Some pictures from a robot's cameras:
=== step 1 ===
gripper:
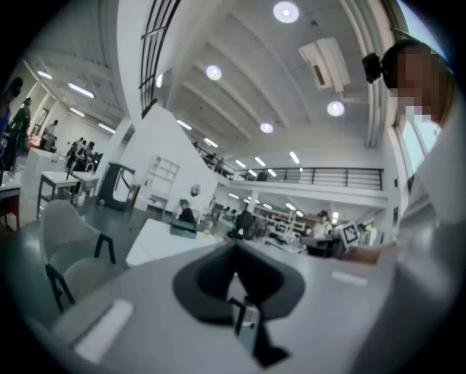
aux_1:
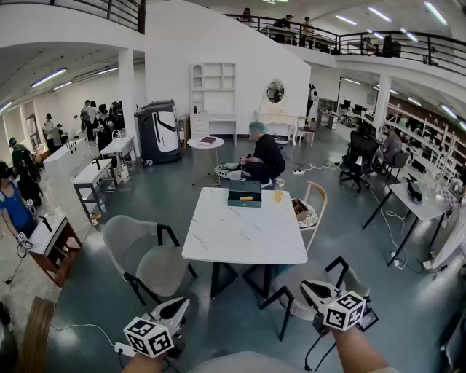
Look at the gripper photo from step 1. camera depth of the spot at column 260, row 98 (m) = 4.48
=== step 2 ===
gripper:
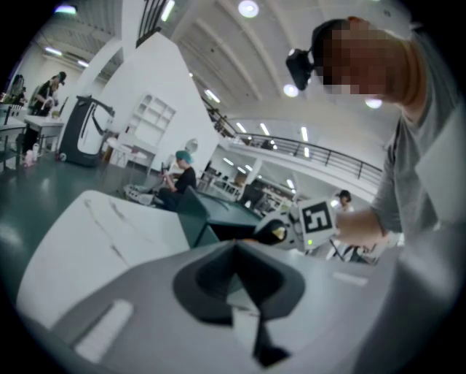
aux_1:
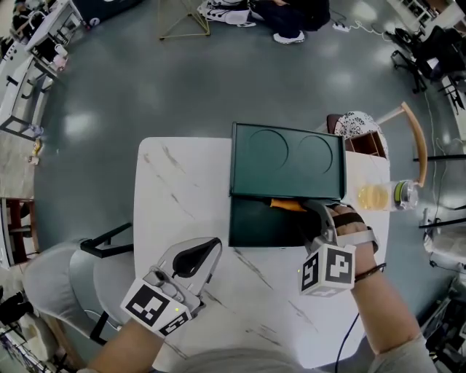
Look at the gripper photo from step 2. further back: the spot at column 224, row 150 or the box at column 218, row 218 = spot at column 224, row 150
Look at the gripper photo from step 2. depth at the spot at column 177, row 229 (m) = 0.22
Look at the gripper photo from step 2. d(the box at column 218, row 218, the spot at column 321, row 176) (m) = 4.17
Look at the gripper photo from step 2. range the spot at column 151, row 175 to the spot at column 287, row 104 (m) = 6.67
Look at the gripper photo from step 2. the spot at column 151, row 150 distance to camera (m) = 2.18
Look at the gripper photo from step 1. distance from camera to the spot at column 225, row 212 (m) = 8.33
